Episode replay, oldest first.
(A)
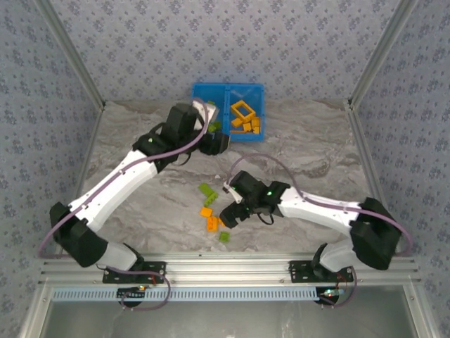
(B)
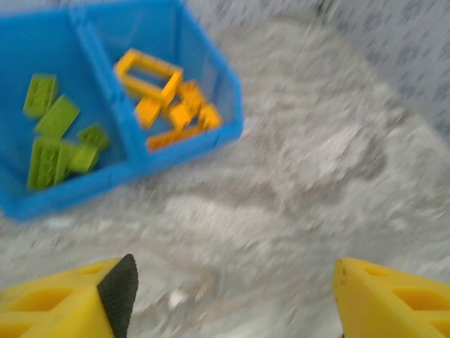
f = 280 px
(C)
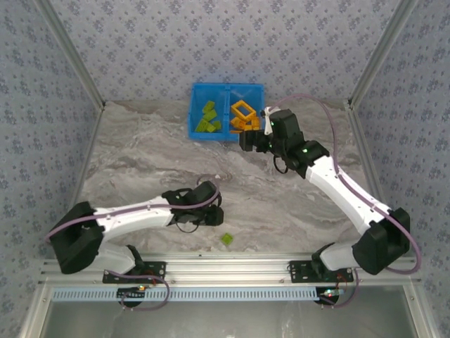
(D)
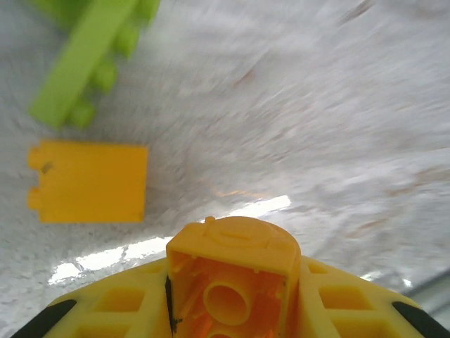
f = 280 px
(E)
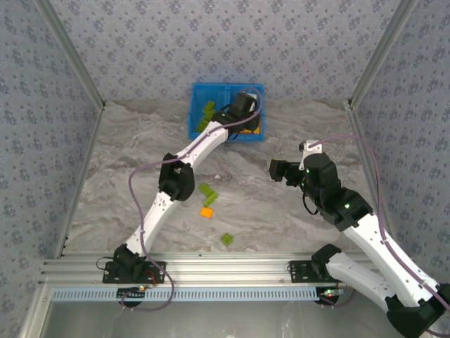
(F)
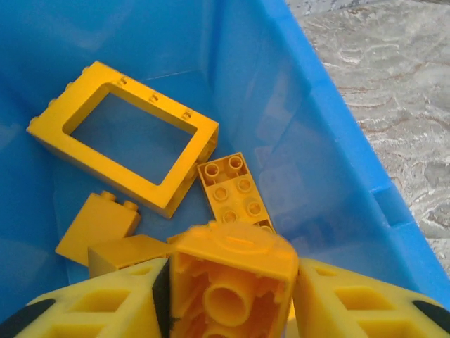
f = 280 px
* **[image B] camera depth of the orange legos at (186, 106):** 44.1 centimeters.
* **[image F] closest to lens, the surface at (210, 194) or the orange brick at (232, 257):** The orange brick at (232, 257).
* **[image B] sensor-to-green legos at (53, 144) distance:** 32.0 centimeters.
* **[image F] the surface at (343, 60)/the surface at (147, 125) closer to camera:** The surface at (147, 125).
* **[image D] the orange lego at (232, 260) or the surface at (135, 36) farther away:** The surface at (135, 36).
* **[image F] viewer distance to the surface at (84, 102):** 17.5 centimeters.
